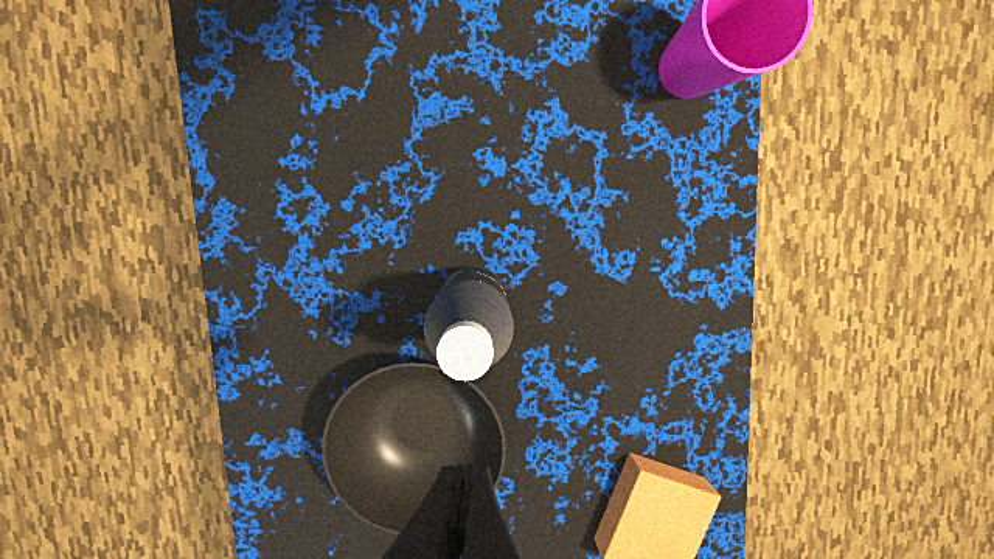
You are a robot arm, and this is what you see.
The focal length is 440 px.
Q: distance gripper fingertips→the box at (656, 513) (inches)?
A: Approximately 14.9 inches
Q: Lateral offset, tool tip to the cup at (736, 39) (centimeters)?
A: Right by 21.2 centimeters
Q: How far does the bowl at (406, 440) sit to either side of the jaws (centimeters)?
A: Left by 8.0 centimeters
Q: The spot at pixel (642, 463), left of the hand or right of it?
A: Right
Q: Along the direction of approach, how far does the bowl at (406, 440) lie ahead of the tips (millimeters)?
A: Approximately 302 millimeters
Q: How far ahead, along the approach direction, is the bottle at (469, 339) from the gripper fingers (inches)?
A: Approximately 4.5 inches
